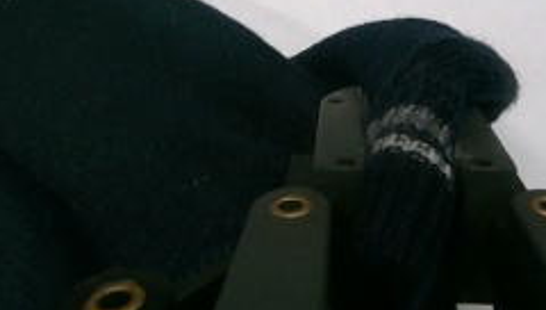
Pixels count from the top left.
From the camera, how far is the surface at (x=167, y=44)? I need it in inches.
6.9
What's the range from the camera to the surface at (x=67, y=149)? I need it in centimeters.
16.0
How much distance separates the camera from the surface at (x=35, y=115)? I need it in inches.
6.8
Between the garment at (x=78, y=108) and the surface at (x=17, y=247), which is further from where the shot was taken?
garment at (x=78, y=108)
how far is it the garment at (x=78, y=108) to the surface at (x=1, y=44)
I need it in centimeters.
4.5
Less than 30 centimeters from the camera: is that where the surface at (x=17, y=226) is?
yes
